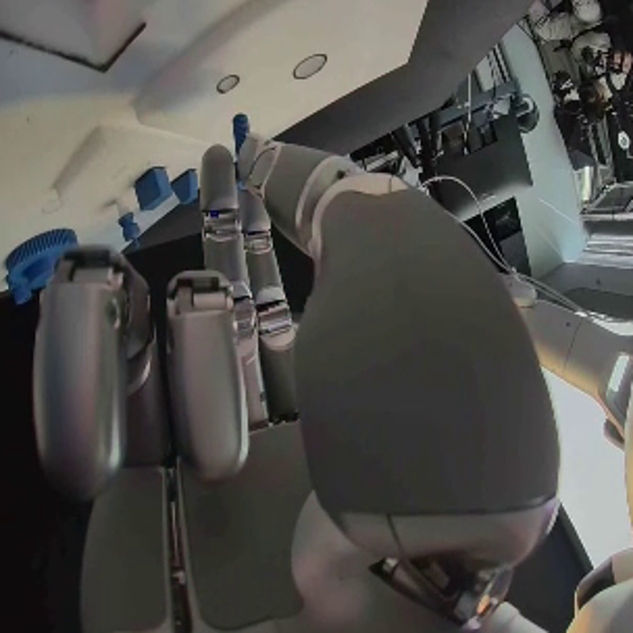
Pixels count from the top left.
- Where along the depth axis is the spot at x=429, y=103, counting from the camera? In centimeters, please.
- approx. 44.5 centimeters
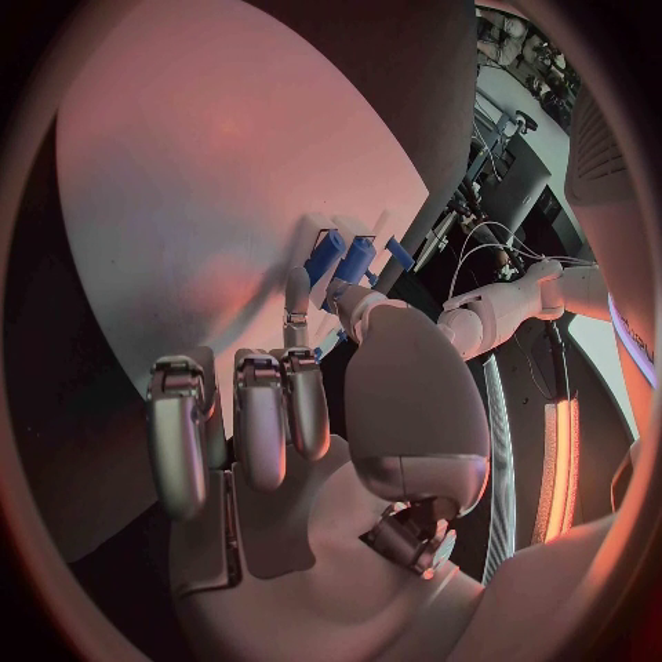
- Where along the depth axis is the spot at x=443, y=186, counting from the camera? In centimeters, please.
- approx. 33.1 centimeters
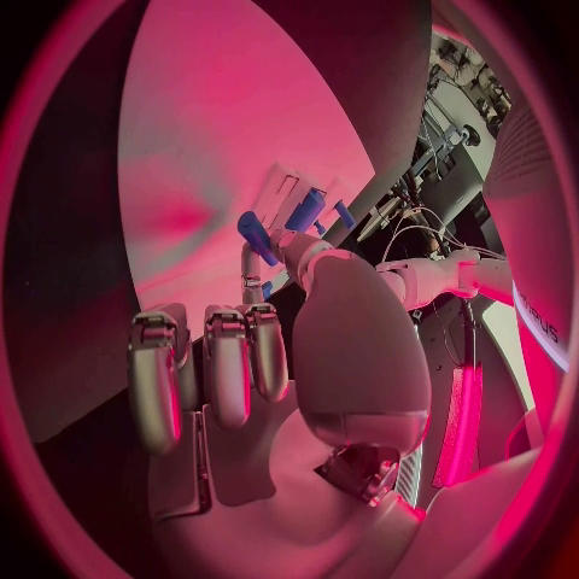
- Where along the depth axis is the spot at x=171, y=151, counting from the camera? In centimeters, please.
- approx. 6.1 centimeters
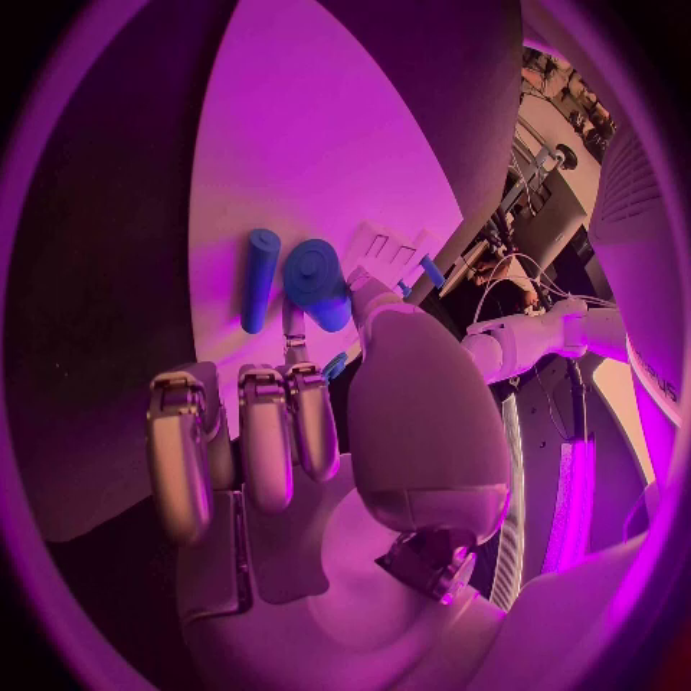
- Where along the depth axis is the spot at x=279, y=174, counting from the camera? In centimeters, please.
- approx. 6.8 centimeters
